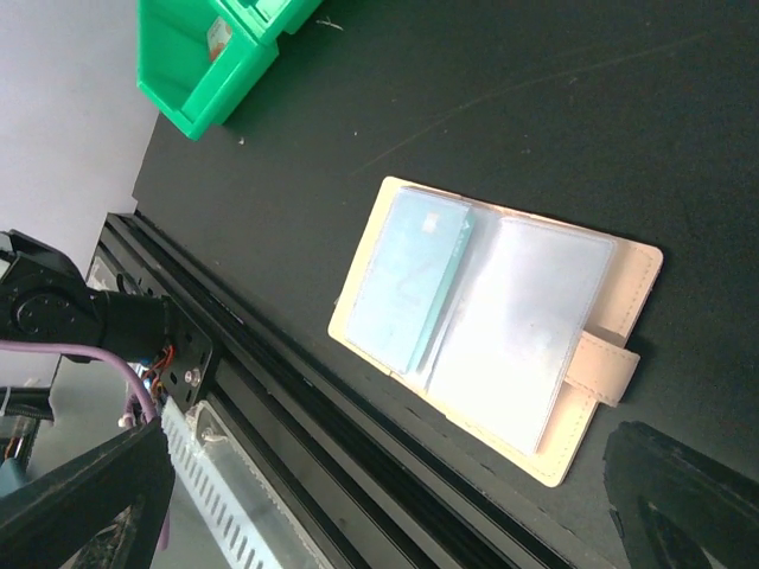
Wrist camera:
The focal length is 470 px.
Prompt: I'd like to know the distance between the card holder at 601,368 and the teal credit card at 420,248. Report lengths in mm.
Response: 110 millimeters

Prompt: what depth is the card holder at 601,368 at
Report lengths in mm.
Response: 175 millimeters

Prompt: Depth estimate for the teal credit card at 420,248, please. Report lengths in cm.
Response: 25.0 centimeters

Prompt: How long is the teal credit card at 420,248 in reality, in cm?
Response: 9.4 centimeters

